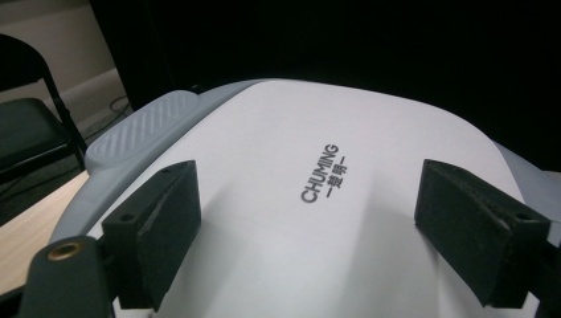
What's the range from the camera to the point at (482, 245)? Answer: ~2.7 inches.
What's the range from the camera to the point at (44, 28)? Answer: ~50.7 inches.
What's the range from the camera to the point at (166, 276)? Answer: ~2.9 inches.
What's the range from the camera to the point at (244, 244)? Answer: ~3.5 inches.
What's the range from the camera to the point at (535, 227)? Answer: ~2.4 inches.
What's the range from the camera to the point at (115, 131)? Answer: ~5.5 inches.
